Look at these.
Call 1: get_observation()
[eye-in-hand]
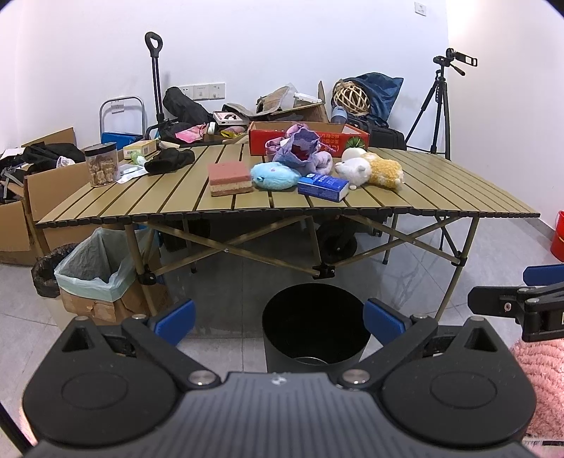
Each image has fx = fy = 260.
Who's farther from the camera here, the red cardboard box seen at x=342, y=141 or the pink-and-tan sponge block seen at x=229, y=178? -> The red cardboard box.
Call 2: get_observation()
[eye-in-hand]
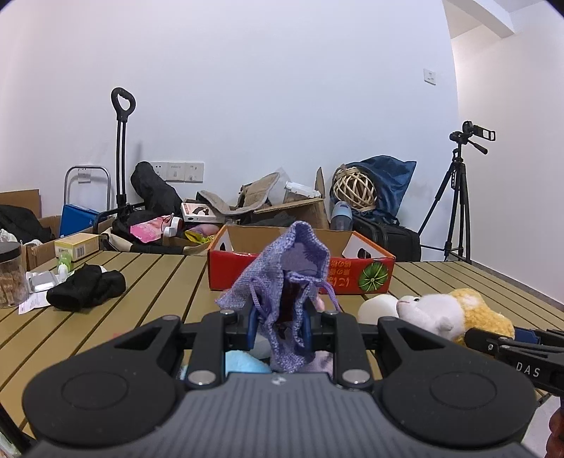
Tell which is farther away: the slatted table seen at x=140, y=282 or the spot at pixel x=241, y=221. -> The spot at pixel x=241, y=221.
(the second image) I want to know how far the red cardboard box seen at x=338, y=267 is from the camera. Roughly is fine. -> 44 cm.
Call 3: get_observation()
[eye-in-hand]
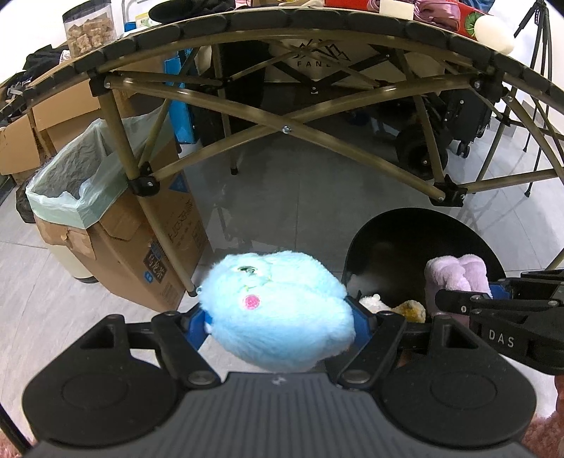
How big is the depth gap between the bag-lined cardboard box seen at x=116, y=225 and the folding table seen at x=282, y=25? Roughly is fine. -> 21 cm.
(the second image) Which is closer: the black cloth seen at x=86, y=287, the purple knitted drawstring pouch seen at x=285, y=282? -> The purple knitted drawstring pouch.
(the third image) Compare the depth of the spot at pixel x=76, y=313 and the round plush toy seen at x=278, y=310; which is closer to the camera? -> The round plush toy seen at x=278, y=310.
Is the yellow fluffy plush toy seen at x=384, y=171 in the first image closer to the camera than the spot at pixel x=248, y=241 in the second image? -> Yes.
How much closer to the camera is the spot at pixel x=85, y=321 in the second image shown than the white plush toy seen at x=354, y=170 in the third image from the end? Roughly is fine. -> 18 cm.
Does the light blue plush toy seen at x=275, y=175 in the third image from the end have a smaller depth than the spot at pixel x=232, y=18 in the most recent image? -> No.
